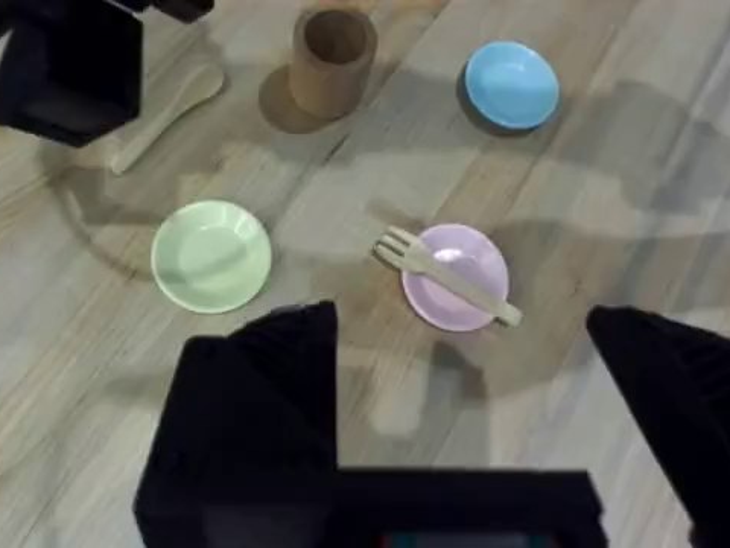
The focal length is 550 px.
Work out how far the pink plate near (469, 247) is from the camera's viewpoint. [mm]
406
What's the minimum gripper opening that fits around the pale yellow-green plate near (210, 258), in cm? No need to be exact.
8
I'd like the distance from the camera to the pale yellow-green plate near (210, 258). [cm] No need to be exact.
38
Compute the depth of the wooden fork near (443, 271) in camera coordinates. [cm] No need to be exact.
39
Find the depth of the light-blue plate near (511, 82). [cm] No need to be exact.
45
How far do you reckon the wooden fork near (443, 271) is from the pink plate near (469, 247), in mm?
34
